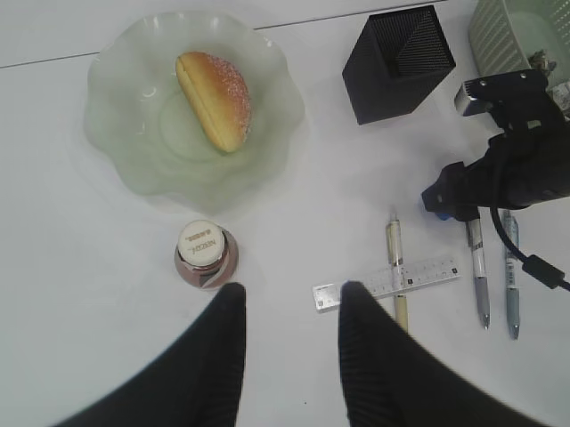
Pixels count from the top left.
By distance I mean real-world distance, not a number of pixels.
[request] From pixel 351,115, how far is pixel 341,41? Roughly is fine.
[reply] 10 centimetres
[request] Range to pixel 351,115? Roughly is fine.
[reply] 53 centimetres
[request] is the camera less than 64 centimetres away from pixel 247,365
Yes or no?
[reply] yes
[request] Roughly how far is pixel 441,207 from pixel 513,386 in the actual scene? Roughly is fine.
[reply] 21 centimetres
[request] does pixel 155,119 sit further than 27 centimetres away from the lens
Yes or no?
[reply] yes
